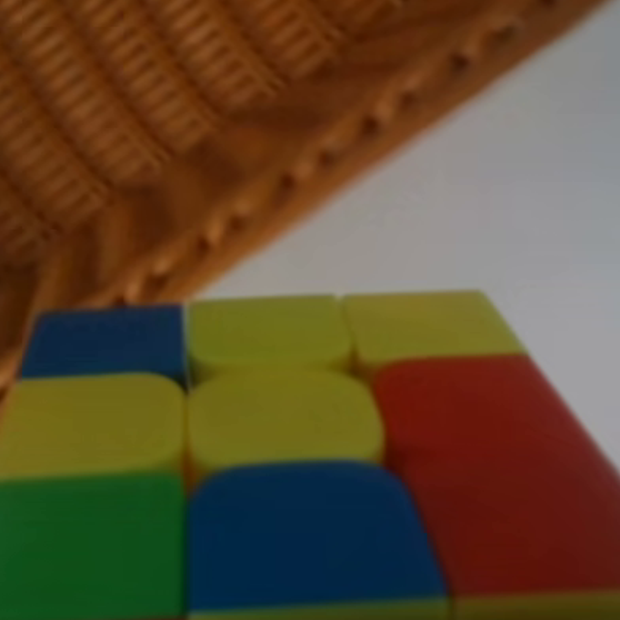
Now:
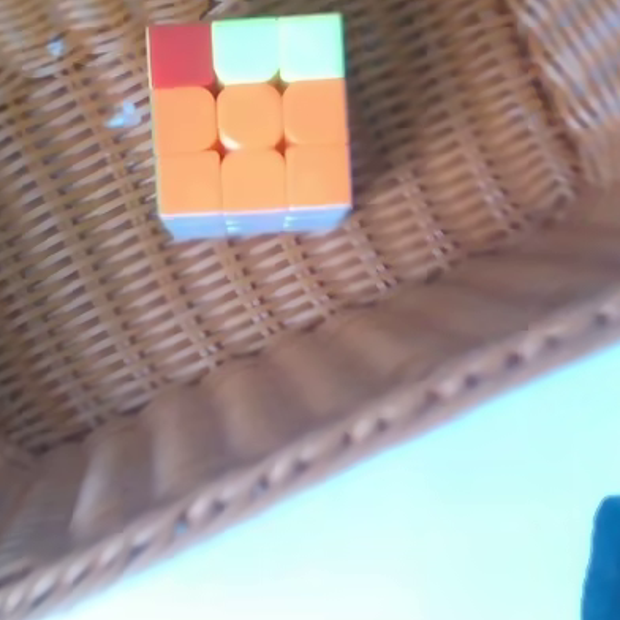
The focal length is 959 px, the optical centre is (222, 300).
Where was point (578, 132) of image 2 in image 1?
out of view
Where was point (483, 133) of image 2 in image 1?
out of view
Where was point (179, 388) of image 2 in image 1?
[72, 232]
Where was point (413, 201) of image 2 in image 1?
out of view
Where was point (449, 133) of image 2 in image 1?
out of view
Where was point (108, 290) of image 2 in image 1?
out of view
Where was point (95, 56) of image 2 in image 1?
out of view
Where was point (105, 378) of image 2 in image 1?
out of view
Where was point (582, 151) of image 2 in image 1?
out of view
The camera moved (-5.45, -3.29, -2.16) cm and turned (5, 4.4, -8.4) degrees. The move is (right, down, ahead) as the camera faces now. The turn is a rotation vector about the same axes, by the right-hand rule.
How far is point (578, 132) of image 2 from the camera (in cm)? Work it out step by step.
In image 1: out of view, so can't triangulate
Depth by eye ≈ 31.3 cm
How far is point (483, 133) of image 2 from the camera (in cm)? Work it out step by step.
In image 1: out of view, so can't triangulate
Depth by eye ≈ 31.9 cm
